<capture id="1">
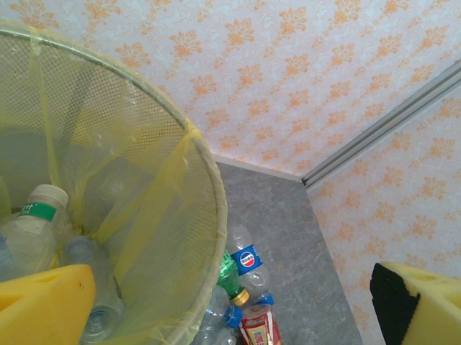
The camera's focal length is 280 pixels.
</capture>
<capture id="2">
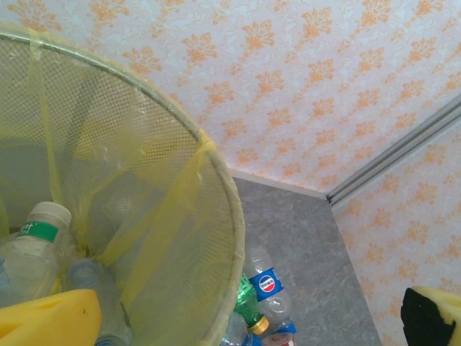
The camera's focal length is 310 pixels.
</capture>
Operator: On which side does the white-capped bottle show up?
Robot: left
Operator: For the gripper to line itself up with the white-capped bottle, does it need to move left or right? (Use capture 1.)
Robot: left
